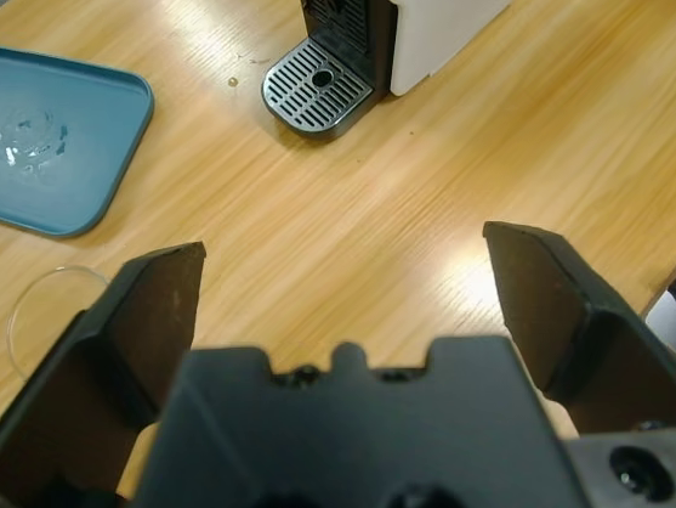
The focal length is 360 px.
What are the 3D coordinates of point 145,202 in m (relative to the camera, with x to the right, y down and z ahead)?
(-0.173, -0.046, 0.330)

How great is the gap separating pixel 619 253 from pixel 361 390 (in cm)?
33.5

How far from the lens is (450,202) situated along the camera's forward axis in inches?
12.39

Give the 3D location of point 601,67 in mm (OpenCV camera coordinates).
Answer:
(253, -179, 345)

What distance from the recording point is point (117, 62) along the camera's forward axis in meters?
0.375

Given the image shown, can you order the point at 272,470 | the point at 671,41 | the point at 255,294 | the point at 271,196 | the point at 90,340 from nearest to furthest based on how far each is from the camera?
the point at 272,470 → the point at 90,340 → the point at 255,294 → the point at 271,196 → the point at 671,41

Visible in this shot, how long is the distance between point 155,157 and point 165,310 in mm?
291

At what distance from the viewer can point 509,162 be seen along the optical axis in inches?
12.69

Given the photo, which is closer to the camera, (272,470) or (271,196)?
(272,470)

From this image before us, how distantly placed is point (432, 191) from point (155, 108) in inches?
10.84

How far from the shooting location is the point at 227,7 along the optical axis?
15.26 inches

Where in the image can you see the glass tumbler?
(39, 305)

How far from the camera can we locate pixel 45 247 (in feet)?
1.055

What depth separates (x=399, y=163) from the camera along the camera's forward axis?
1.075ft

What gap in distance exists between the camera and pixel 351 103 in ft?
1.047

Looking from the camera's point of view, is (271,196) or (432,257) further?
(271,196)

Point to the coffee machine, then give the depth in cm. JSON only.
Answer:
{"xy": [404, 21], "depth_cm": 26.4}

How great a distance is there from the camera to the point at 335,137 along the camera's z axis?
0.333 metres

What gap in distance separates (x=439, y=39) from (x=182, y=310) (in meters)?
0.317
